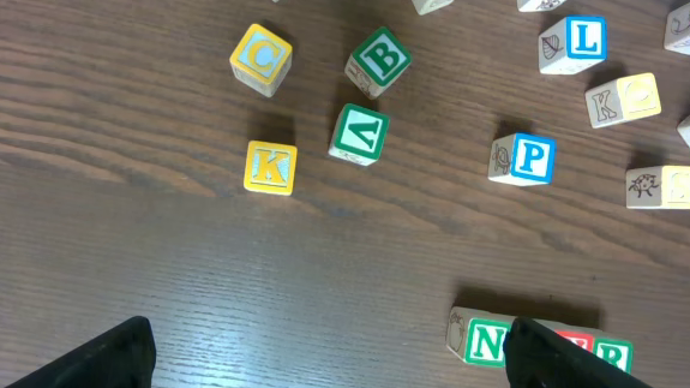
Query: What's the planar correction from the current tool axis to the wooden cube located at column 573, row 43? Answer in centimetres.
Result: You'd move 17.0 cm to the right and 5.3 cm up.
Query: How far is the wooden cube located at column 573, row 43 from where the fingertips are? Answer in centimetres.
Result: I'd put it at 28.0 cm.
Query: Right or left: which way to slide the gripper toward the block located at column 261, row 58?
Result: Easy: left.
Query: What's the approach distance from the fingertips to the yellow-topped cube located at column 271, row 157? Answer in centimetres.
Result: Around 15.8 cm to go.
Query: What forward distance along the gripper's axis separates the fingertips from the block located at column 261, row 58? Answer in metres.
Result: I'd say 0.186 m.
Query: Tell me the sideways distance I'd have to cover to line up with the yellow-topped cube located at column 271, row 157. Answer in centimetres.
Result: I'd say 3.3 cm to the left.
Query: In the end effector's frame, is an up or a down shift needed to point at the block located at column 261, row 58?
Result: For pointing at the block located at column 261, row 58, the required vertical shift in gripper coordinates is up.
